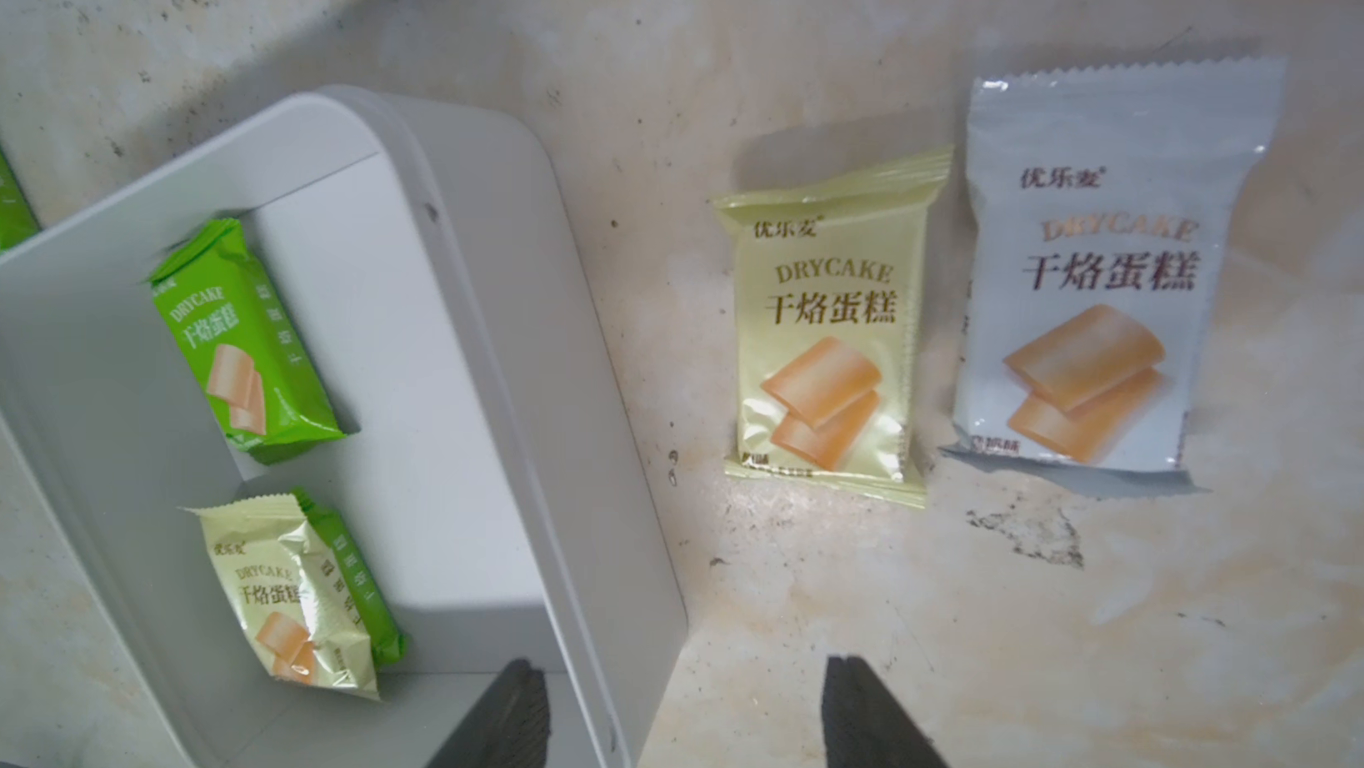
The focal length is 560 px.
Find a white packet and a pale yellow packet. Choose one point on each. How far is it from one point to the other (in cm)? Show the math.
White packet: at (1107, 157), depth ≈ 11.5 cm
Pale yellow packet: at (279, 574), depth ≈ 19.7 cm
Gap in the image plane ≈ 25.5 cm
Depth gap = 19.7 − 11.5 = 8.2 cm
Total distance = √(gap in the image plane² + depth gap²) = √(25.5² + 8.2²) = 26.8 cm
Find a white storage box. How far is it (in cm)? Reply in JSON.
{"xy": [457, 455], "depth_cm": 19.9}
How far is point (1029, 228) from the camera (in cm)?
12.1
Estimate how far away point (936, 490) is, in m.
0.155
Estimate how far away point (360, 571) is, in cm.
21.9
